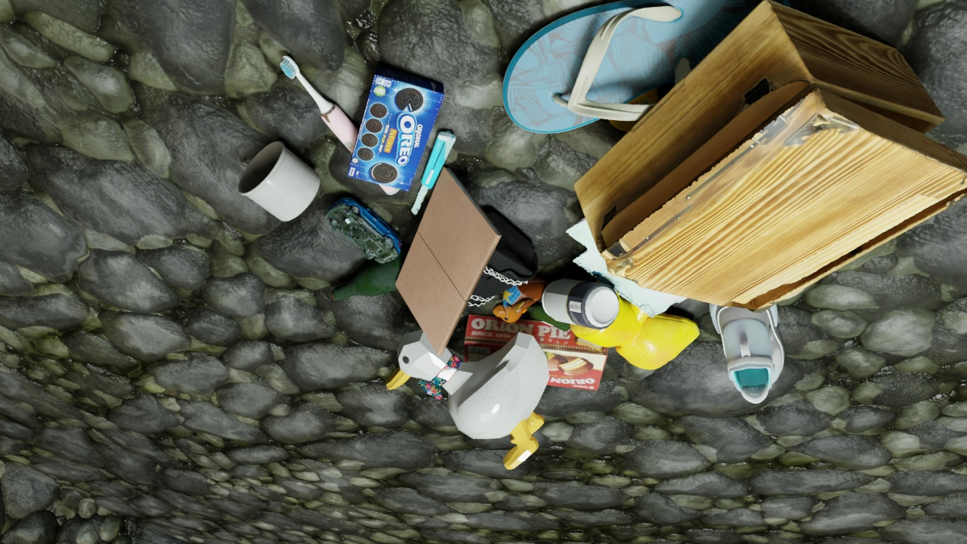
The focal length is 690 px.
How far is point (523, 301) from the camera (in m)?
1.03
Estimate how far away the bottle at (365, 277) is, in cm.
107.6
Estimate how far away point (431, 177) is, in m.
0.90
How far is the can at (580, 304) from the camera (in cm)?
99.8
